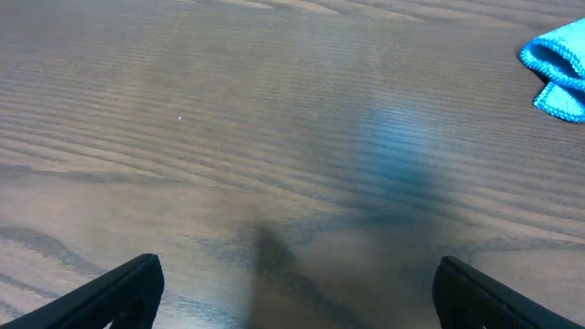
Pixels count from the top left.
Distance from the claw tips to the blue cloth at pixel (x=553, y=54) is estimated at 0.247 metres.
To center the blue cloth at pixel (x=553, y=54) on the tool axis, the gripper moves 0.186 metres right and 0.051 metres up.
